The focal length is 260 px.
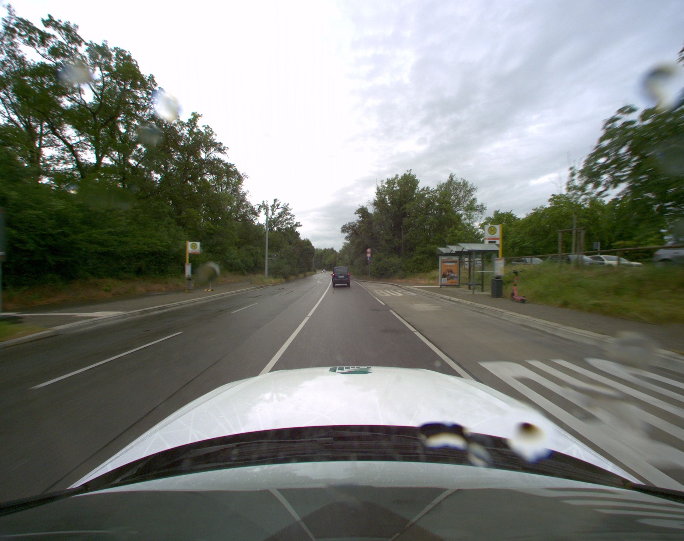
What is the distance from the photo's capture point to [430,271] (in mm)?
28441

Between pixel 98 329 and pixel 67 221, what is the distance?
41.3 feet

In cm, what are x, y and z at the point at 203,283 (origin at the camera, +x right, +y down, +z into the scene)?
(-1342, 130, 2396)

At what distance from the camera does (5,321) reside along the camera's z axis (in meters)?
5.99

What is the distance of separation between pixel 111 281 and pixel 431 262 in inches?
1086

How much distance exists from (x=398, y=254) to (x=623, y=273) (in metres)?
29.5

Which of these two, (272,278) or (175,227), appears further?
(272,278)

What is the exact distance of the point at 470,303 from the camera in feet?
32.4

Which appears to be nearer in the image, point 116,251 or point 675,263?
point 675,263

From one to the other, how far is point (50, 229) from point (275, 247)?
56009 millimetres

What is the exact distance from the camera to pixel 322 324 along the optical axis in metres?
7.16

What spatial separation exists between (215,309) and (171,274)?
15967mm

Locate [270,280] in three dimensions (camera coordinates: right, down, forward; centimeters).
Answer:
(-819, 117, 2748)

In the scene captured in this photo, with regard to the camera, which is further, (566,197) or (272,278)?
(272,278)

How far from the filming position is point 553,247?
1491 inches

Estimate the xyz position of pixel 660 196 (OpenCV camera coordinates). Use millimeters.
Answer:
(7803, -1773, 6365)

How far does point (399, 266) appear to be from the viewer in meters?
32.4

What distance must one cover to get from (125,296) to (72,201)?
5791 millimetres

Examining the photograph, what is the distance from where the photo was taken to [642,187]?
24.4ft

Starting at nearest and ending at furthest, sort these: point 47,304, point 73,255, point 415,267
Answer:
point 47,304, point 73,255, point 415,267

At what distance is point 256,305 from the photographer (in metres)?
11.3

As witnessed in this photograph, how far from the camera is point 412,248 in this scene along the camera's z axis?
3503 centimetres

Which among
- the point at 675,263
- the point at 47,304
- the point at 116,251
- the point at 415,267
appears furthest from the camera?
the point at 415,267
